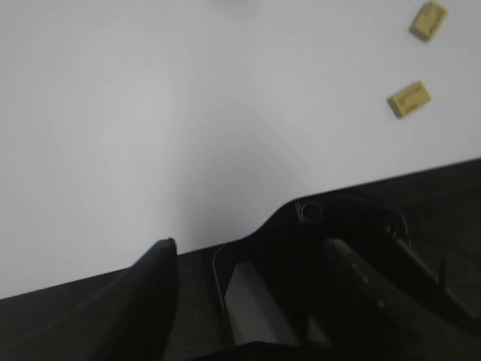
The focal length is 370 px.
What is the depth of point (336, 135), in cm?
32.9
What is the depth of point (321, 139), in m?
0.327
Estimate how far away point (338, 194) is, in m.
0.327
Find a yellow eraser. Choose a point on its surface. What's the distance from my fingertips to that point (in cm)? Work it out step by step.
Where the fingertips would meet: pixel (249, 276), depth ≈ 12.0 cm
Yellow eraser: pixel (411, 98), depth ≈ 33.0 cm
Forward = object depth − fingertip depth = 33.0 − 12.0 = 21.0 cm
Right of the fingertips ≈ 14.8 cm
Down from the fingertips ≈ -9.6 cm
Distance = √(forward² + right² + down²) = √(21.0² + 14.8² + (-9.6)²) = 27.4 cm
